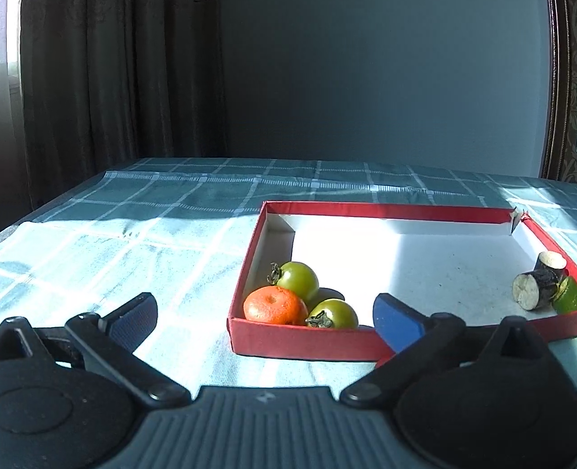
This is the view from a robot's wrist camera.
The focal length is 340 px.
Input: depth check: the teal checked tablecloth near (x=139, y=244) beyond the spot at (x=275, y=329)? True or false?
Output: true
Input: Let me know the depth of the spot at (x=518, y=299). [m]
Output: 0.249m
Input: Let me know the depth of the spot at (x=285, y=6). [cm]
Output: 104.2cm
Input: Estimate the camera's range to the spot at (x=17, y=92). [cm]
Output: 53.8cm
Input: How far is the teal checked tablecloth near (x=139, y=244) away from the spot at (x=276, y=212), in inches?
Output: 6.1in
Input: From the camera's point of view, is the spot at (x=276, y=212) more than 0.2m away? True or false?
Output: true
